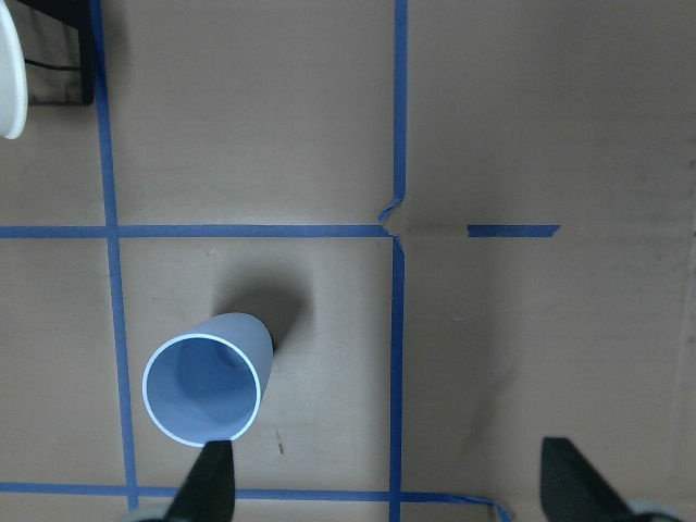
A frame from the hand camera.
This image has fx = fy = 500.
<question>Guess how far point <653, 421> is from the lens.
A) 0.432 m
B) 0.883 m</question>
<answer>A</answer>
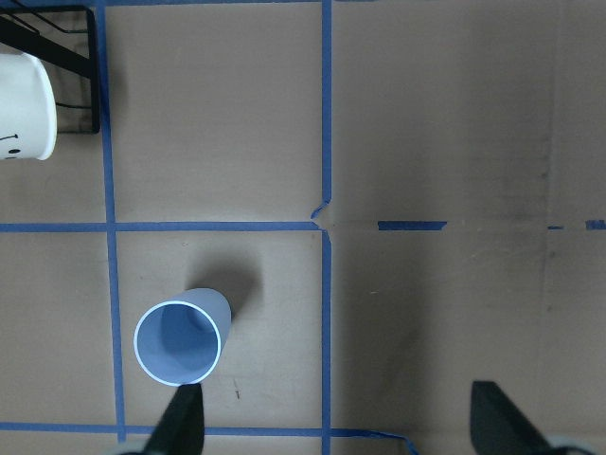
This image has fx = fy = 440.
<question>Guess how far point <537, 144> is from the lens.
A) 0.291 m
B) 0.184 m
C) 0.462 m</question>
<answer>C</answer>
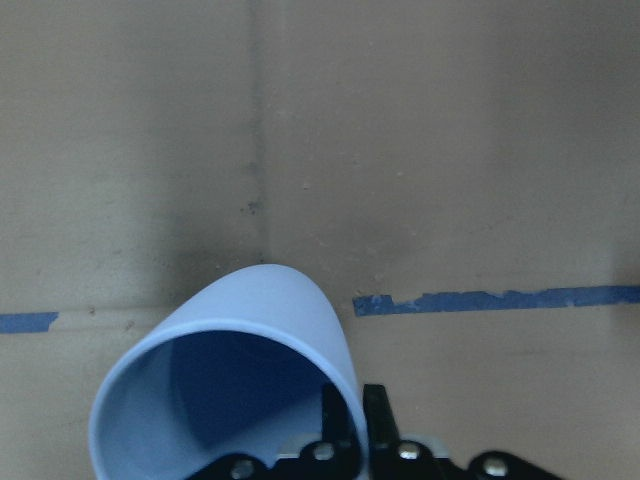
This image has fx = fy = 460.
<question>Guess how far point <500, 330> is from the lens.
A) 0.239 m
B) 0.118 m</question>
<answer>A</answer>
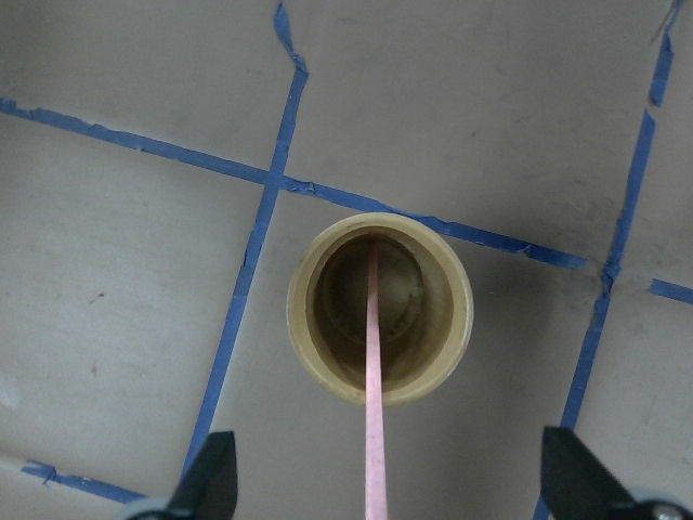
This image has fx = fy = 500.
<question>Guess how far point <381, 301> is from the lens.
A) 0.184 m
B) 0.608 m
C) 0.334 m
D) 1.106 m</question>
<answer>C</answer>
